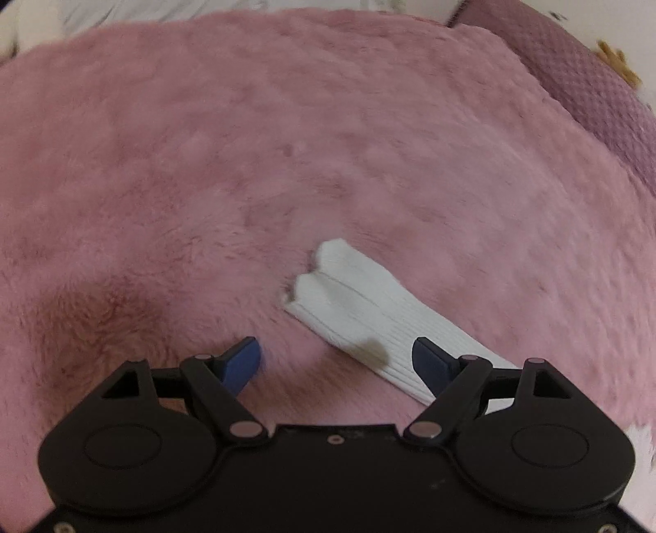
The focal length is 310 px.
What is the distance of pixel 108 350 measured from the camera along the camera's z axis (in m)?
0.121

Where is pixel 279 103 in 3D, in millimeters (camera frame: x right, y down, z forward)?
(-59, -164, 268)

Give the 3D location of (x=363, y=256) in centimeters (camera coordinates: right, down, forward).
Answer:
(1.7, -0.9, 20.1)

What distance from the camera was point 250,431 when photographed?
5.9 cm

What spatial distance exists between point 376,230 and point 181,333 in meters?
0.146

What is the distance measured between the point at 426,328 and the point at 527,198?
0.345m

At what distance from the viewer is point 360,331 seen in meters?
0.171

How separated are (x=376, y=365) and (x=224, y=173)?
16.1cm

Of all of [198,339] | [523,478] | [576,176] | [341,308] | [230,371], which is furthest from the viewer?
[576,176]

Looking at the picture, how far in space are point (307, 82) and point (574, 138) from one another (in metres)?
0.803

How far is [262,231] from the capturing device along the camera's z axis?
0.185 m

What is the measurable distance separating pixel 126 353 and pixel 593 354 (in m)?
0.434

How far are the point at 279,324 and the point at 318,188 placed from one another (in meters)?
0.108

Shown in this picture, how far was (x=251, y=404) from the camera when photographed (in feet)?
0.433

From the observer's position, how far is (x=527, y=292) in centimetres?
25.7

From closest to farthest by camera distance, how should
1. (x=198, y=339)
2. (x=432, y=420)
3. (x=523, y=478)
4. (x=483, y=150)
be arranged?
1. (x=523, y=478)
2. (x=432, y=420)
3. (x=198, y=339)
4. (x=483, y=150)

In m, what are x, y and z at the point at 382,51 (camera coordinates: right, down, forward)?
(0.091, -0.455, 0.519)

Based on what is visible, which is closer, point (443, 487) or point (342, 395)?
point (443, 487)

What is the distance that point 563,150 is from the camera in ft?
2.059

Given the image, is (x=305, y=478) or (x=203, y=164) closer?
(x=305, y=478)

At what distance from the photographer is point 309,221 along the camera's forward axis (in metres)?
0.200

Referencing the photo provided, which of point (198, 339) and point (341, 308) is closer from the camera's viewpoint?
point (198, 339)

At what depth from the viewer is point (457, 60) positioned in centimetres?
58.7
